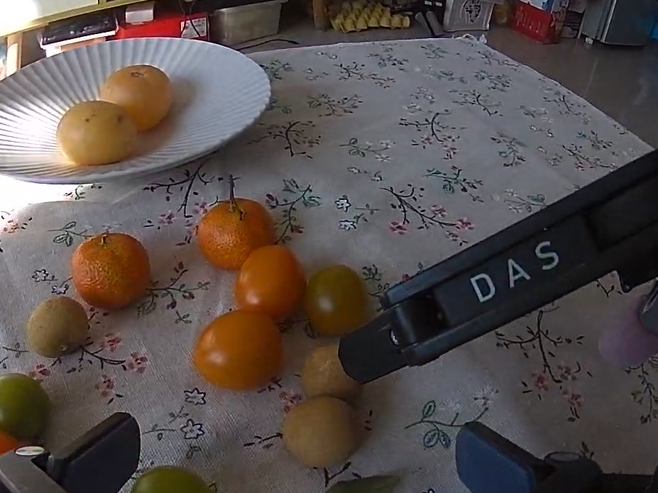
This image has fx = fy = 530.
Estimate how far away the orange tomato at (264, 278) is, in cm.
23.0
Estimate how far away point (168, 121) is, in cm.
34.3
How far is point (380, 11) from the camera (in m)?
1.469
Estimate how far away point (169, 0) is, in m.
1.111
